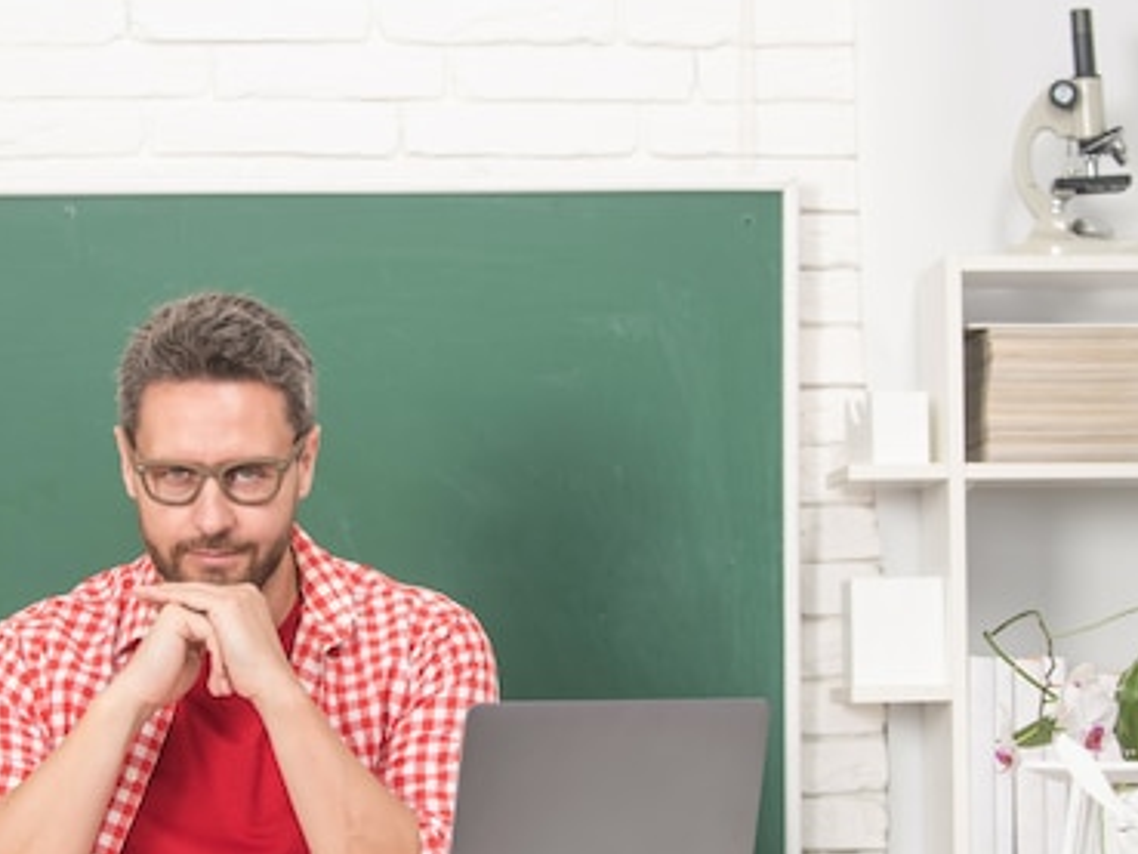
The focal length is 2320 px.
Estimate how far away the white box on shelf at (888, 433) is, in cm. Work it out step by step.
Edge pixels: (846, 428), (932, 428)
Physical span ≈ 11.0 cm
Span in the image = 932 - 846 = 86 px
Depth = focal length × physical span / span in the image = 2320 × 11.0 / 86 = 296.7 cm
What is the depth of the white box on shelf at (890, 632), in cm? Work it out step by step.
Edge pixels: (896, 576), (896, 704)
Physical span ≈ 16.4 cm
Span in the image = 704 - 576 = 128 px
Depth = focal length × physical span / span in the image = 2320 × 16.4 / 128 = 297.2 cm
